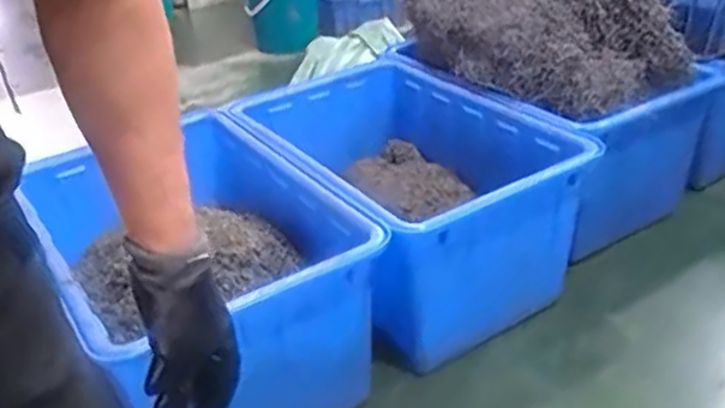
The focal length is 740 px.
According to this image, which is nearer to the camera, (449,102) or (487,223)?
(487,223)

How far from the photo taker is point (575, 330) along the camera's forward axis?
1429 mm

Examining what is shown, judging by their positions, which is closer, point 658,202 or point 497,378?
point 497,378

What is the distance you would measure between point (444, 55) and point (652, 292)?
0.655m

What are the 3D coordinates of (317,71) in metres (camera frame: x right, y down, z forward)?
(-0.114, -0.334, 1.869)

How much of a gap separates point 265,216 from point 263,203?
0.086 feet

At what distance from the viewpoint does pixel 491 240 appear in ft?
4.365

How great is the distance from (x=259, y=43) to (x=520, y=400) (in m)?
1.914

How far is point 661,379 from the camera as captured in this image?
1.338 meters

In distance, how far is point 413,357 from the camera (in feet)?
4.407

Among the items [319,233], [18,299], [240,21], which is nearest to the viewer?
[18,299]

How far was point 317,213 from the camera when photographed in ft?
4.170

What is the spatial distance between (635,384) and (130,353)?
35.18 inches

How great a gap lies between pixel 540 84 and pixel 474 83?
133 mm

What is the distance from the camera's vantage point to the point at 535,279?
1.414 metres

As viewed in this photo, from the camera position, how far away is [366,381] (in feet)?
4.241

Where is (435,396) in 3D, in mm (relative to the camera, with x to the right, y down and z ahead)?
(129, 344, 1322)

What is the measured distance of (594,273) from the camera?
5.146ft

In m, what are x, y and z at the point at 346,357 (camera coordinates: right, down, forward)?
(-0.027, 0.258, 1.248)

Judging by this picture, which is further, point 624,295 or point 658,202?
point 658,202

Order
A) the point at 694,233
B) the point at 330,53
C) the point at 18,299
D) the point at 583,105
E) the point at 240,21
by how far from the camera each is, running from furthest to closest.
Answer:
the point at 240,21 > the point at 330,53 > the point at 694,233 > the point at 583,105 > the point at 18,299

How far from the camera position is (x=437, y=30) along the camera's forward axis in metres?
1.583

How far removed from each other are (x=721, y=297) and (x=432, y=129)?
0.692m
